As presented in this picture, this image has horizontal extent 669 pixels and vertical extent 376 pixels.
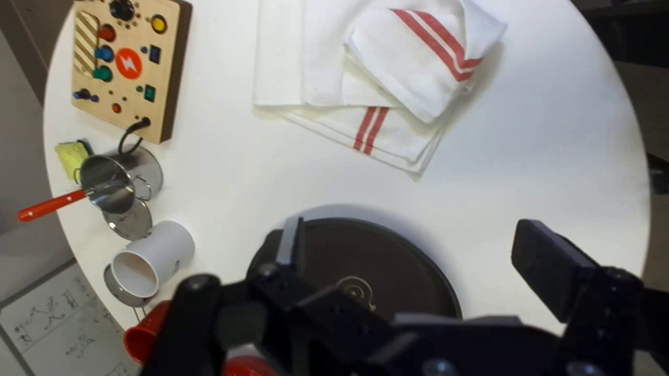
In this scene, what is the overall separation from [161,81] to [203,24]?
94 millimetres

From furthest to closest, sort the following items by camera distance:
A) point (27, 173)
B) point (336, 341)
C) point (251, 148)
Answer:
point (27, 173) → point (251, 148) → point (336, 341)

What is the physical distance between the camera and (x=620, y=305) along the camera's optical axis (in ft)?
0.313

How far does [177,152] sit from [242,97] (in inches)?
5.76

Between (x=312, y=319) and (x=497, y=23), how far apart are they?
1.351 feet

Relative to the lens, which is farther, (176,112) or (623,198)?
(176,112)

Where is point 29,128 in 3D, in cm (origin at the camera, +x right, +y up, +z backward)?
(-113.6, 22.4, -142.9)

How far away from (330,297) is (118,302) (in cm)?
78.7

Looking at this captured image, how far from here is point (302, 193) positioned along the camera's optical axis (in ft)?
1.811

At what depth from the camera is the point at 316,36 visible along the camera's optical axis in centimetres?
46.0

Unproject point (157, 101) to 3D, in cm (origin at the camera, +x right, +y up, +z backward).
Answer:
(-24.3, 12.1, -52.8)

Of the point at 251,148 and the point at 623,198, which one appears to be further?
the point at 251,148

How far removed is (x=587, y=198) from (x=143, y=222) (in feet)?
2.133

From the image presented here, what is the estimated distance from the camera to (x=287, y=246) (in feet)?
0.435

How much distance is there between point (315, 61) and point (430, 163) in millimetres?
191

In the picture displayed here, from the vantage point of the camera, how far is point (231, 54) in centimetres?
50.5

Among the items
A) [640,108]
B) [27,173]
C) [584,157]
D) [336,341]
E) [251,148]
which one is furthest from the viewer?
[27,173]

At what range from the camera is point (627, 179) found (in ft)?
1.438

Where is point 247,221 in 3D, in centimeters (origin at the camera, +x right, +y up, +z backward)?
(-13.5, -5.2, -59.8)

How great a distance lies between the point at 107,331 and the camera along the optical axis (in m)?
1.534

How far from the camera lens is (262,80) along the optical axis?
0.498m

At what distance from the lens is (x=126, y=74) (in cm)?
52.5

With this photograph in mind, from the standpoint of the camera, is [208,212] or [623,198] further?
[208,212]
